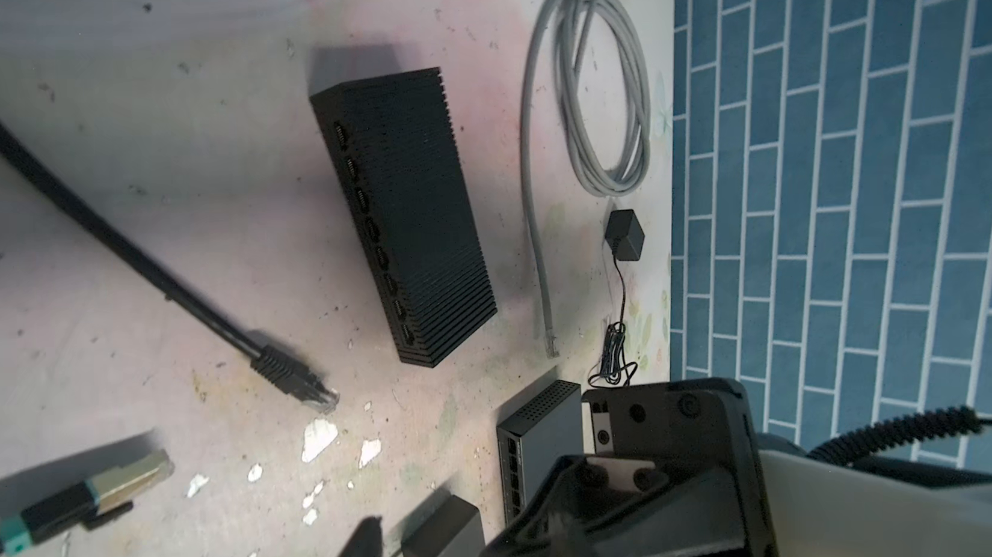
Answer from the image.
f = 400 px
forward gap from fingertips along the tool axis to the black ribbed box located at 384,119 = 14.7 cm.
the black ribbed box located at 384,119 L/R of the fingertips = Left.
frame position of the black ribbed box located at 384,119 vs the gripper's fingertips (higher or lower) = Higher.
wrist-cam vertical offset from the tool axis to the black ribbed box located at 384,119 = Up: 7.1 cm.
